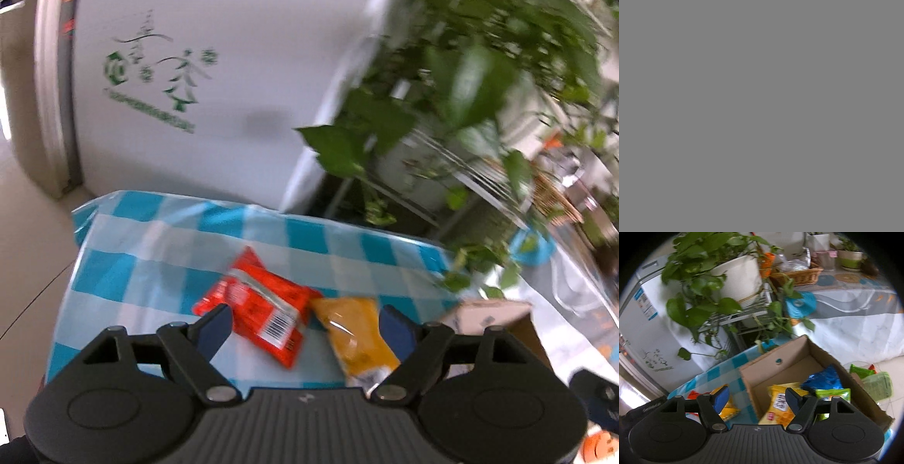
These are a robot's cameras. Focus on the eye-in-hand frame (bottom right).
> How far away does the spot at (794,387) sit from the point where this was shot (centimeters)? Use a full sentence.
Seen from the camera, the spot at (794,387) lies at a depth of 25 centimetres.
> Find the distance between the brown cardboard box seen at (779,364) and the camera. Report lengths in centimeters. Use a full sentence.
Along the camera's viewing axis, the brown cardboard box seen at (779,364) is 33 centimetres out.
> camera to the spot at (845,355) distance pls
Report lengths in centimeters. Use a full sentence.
In this image, the depth of the spot at (845,355) is roughly 50 centimetres.
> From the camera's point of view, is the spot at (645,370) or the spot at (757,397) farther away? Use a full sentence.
Comparing the spot at (757,397) with the spot at (645,370), the object at greater depth is the spot at (645,370).
